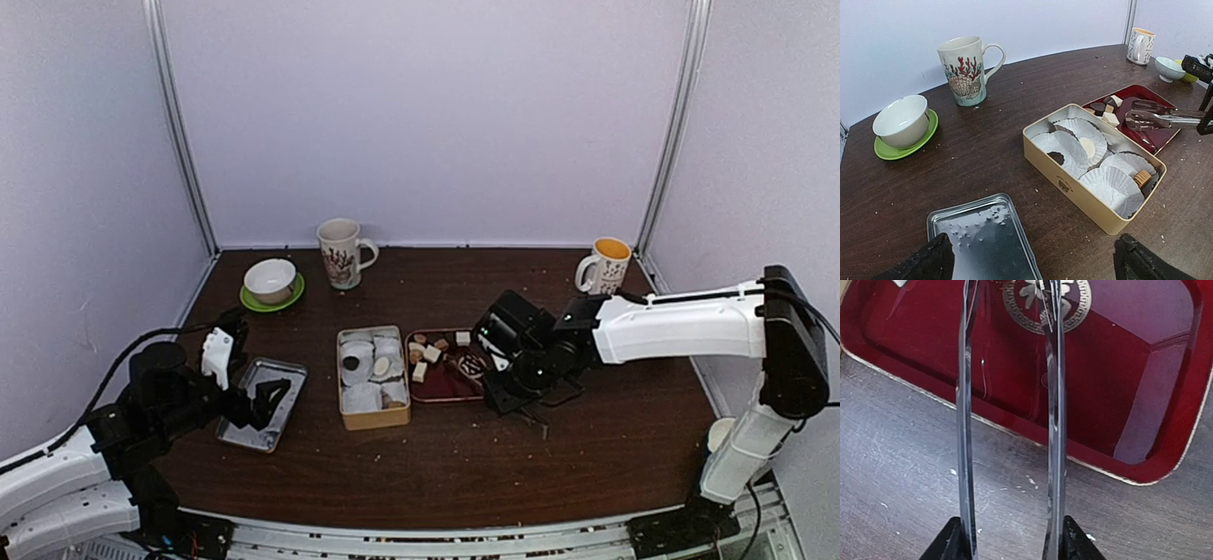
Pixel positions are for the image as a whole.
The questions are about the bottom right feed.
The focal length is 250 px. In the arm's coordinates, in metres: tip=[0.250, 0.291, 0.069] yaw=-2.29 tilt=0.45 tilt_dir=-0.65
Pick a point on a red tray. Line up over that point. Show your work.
Red tray: at (1123, 364)
Going straight down, the gripper lands at: (1014, 483)
Error right in the image ≈ 0.070 m
Error up in the image ≈ 0.072 m
Image right, in the arm's axes = (cos(yaw), sin(yaw)) = (cos(-2.29), sin(-2.29)) = (-0.659, -0.752)
Image up, in the arm's axes = (-sin(yaw), cos(yaw)) = (0.752, -0.659)
Move = error right · image right + error up · image up = 0.070 · (-0.659, -0.752) + 0.072 · (0.752, -0.659) = (0.008, -0.100) m
Goal = tip + move = (0.250, 0.291) + (0.008, -0.100) = (0.258, 0.191) m
Distance to move = √(0.008² + (-0.100)²) = 0.100 m
Lined up to begin with (within 0.02 m)? 0.100 ≥ 0.02, so no
